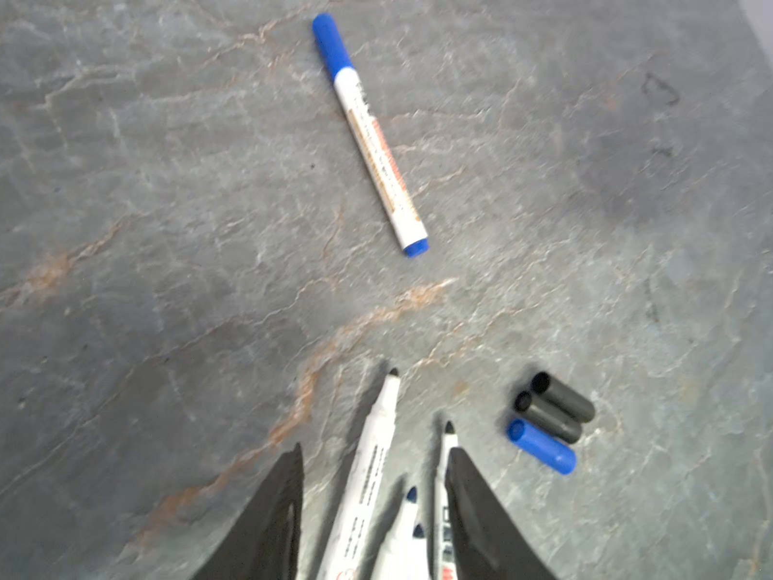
**gripper needs to line up with the blue pen cap at 526,436. which way should it move sideways, left or right?**
Right.

**To reach the blue pen cap at 526,436, which way would the white pen at 343,554 need to slide across the image, right or left?**
Right.

**Moving the blue pen cap at 526,436 toward the white pen at 343,554: up or down, as seen in the picture?**
Down.

**If the gripper were moved 40 mm forward, would its fingertips pass beyond the blue pen cap at 526,436?**
No.

